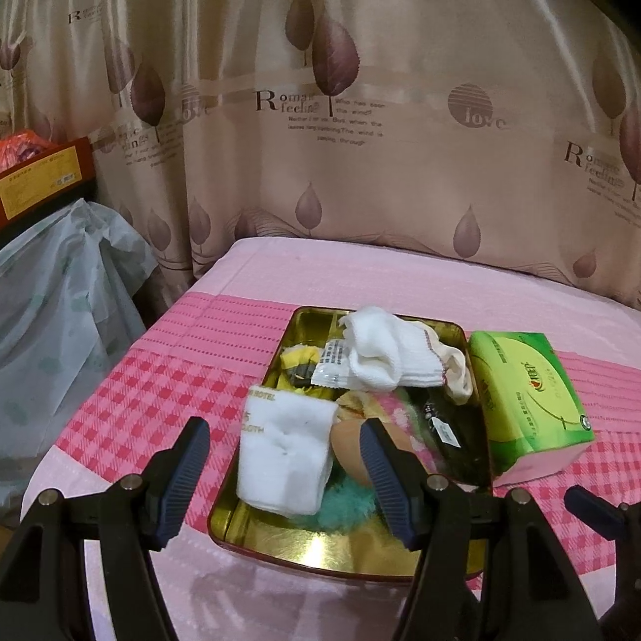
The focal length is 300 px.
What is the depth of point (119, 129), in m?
0.393
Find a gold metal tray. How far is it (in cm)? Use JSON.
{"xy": [367, 552], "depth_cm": 16.4}
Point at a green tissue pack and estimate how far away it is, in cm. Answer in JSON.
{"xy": [534, 414], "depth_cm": 16.0}
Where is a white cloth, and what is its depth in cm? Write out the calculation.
Pixel: (284, 437)
Opposite edges: (239, 445), (332, 461)
Size in the image = √((332 - 239)² + (461 - 445)²) = 94 px
Actual size ≈ 5.9 cm
Depth = focal length · actual size / size in the image = 300 · 5.9 / 94 = 18.8 cm
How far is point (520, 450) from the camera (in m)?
0.149
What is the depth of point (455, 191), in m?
0.389
